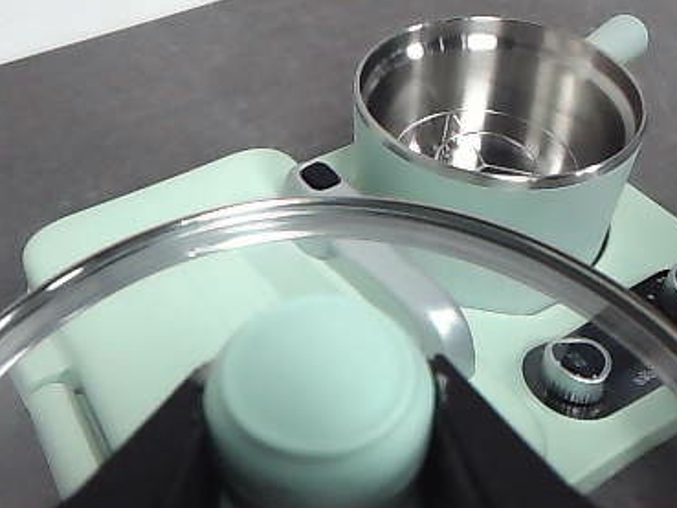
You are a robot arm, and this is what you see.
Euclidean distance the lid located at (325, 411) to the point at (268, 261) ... 4.1 inches.
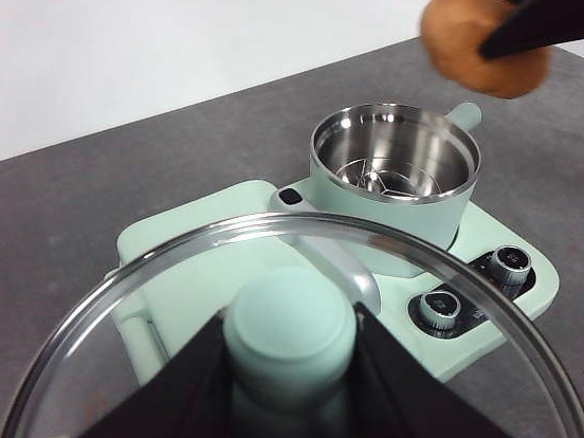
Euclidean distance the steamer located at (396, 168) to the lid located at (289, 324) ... 17.0 inches.
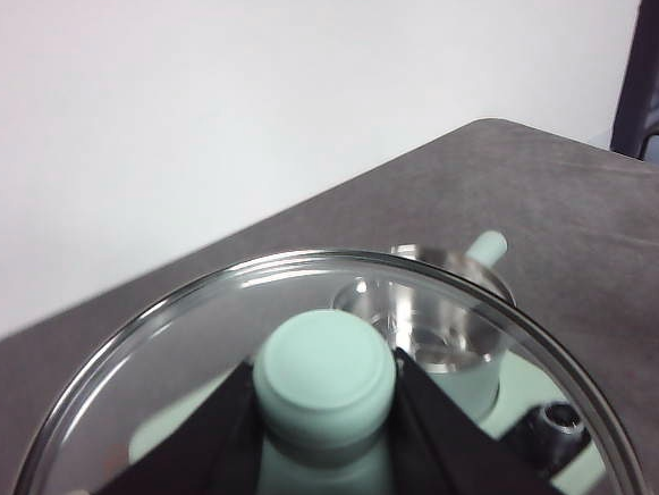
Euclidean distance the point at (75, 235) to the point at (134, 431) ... 22.0 inches.
